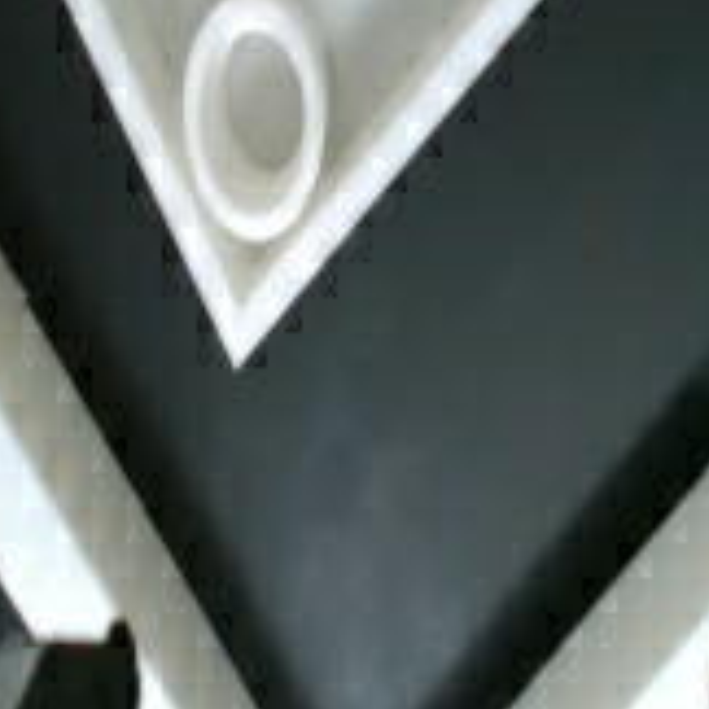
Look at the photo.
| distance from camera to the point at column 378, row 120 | 18 centimetres |
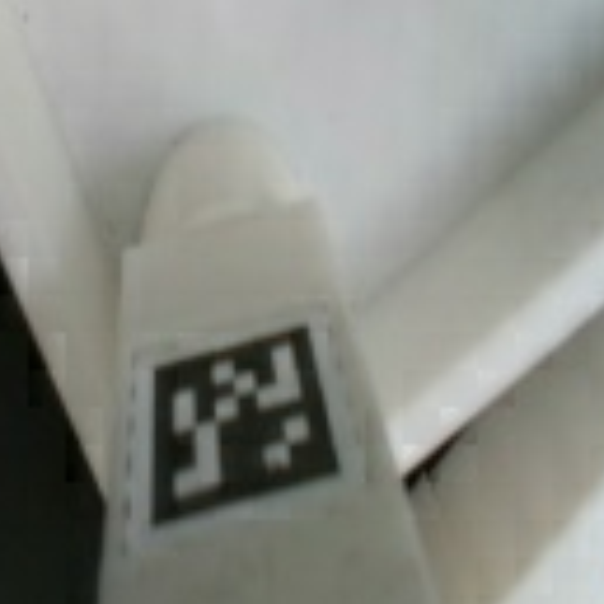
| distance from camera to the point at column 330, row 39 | 13 centimetres |
